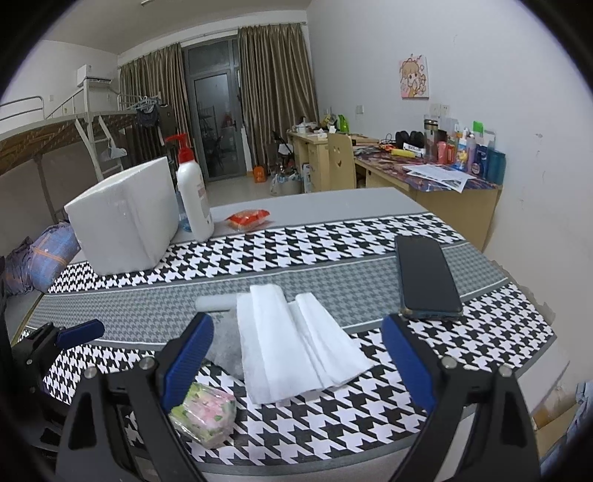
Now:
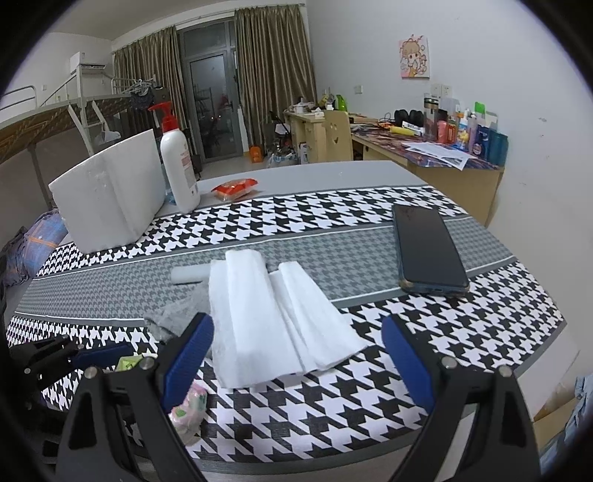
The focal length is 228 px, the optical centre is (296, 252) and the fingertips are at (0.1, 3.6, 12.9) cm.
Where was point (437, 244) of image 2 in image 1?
[435, 272]
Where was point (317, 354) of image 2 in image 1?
[332, 373]
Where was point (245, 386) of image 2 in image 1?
[272, 401]
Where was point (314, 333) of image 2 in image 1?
[329, 356]
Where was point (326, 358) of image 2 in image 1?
[340, 376]
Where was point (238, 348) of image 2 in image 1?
[266, 369]
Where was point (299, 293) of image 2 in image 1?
[315, 321]
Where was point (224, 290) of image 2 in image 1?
[251, 320]
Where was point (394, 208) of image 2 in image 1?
[397, 238]
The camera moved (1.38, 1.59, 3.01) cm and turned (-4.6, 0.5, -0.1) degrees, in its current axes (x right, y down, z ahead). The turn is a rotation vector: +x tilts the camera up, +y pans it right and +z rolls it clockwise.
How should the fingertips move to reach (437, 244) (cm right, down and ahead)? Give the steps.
Match in image 1: (435, 272)
Lens distortion: too large to triangulate
Estimated depth ≈ 22.4 cm
Right of the camera ≈ 16.1 cm
Down from the camera ≈ -0.9 cm
Offset = (right, down, depth) − fingertips = (16.1, -0.9, 22.4) − (0.1, 3.6, 12.9) = (16.0, -4.5, 9.5) cm
Would the fingertips close on that exact spot? no
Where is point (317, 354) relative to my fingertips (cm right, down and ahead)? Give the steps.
Match in image 1: (332, 373)
Lens distortion: too large to triangulate
Estimated depth ≈ 14.2 cm
Right of the camera ≈ 1.4 cm
Down from the camera ≈ 6.9 cm
Offset = (right, down, depth) − fingertips = (1.4, 6.9, 14.2) − (0.1, 3.6, 12.9) = (1.3, 3.3, 1.3) cm
Would the fingertips close on that exact spot? no
